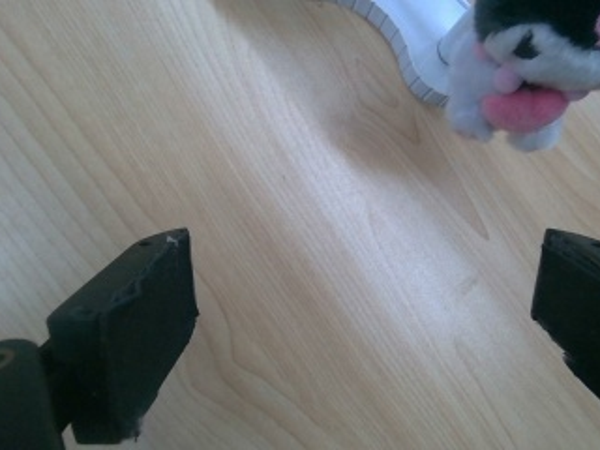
### Roughly how far is point (x=149, y=59) from point (x=512, y=362) in the actual scene? Reply in plain English.
10.8 inches

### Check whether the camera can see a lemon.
No

### Find the real distance, not the image one, between point (x=345, y=164) and point (x=449, y=38). Reply in plain English.
It's about 3.5 inches.

